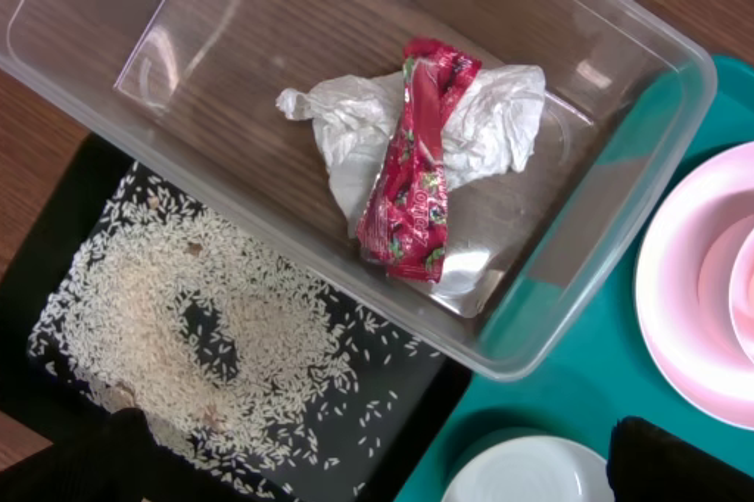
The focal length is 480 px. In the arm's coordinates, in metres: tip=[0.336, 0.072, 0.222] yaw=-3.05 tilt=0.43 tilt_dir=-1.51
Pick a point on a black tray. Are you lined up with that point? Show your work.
Black tray: at (6, 382)
Where the gripper would land: (376, 309)
Error right in the picture ≈ -0.244 m
Error up in the picture ≈ -0.050 m
Picture right, in the arm's axes = (cos(yaw), sin(yaw)) = (cos(-3.05), sin(-3.05)) = (-0.996, -0.091)
Picture up, in the arm's axes = (-sin(yaw), cos(yaw)) = (0.091, -0.996)
Move = error right × picture right + error up × picture up = -0.244 × (-0.996, -0.091) + (-0.050) × (0.091, -0.996) = (0.238, 0.072) m
Target = tip + move = (0.336, 0.072) + (0.238, 0.072) = (0.574, 0.144) m
Length of the move = √(0.238² + 0.072²) = 0.249 m
Lined up (within 0.02 m)? 0.249 ≥ 0.02, so no
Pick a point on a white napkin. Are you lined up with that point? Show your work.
White napkin: at (354, 105)
Where the gripper would land: (376, 309)
Error right in the picture ≈ -0.013 m
Error up in the picture ≈ 0.119 m
Picture right, in the arm's axes = (cos(yaw), sin(yaw)) = (cos(-3.05), sin(-3.05)) = (-0.996, -0.091)
Picture up, in the arm's axes = (-sin(yaw), cos(yaw)) = (0.091, -0.996)
Move = error right × picture right + error up × picture up = -0.013 × (-0.996, -0.091) + 0.119 × (0.091, -0.996) = (0.024, -0.117) m
Target = tip + move = (0.336, 0.072) + (0.024, -0.117) = (0.360, -0.045) m
Length of the move = √(0.024² + (-0.117)²) = 0.119 m
Lined up (within 0.02 m)? 0.119 ≥ 0.02, so no
